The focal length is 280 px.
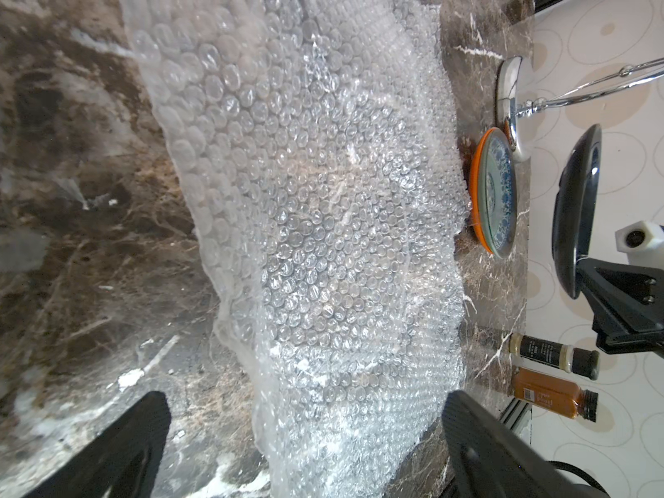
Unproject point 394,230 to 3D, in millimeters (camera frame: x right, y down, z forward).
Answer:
(53, -15, 251)

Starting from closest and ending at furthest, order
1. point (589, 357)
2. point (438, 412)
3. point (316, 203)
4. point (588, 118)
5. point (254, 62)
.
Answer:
point (254, 62)
point (316, 203)
point (438, 412)
point (589, 357)
point (588, 118)

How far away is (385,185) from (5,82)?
0.220 meters

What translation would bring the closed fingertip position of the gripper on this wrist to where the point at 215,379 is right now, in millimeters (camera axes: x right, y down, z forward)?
(-50, 13, 44)

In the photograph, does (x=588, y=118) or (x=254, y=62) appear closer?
(x=254, y=62)

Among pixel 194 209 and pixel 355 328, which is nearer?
pixel 194 209

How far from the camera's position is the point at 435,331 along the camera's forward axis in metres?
0.315

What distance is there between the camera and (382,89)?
0.233 meters

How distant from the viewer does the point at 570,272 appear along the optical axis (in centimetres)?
29.7

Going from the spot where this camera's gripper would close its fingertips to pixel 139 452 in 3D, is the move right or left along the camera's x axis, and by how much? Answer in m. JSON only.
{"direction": "left", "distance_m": 0.045}

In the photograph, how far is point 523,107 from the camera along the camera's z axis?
440 mm

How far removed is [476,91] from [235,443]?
436mm

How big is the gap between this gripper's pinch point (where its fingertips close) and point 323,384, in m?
0.107

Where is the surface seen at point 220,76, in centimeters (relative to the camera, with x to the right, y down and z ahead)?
(-5.7, -8.1, 13.5)

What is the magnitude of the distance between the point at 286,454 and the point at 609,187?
69.9 centimetres

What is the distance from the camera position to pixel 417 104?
27.3cm

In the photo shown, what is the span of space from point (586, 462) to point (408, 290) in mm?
644

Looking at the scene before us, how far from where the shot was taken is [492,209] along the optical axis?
1.299 ft

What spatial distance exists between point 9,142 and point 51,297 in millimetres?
52

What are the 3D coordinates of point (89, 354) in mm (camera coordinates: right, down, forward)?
(-96, 39, 100)

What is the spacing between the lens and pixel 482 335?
422 mm

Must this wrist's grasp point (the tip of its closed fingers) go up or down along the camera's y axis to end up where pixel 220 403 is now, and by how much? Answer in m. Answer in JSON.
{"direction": "down", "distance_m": 0.025}

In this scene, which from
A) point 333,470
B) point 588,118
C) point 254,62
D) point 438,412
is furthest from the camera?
point 588,118

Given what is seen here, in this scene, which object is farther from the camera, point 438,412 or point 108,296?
point 438,412

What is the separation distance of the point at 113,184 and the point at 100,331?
0.056 meters

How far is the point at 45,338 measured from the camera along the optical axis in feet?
0.298

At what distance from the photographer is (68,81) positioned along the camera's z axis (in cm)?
9.3
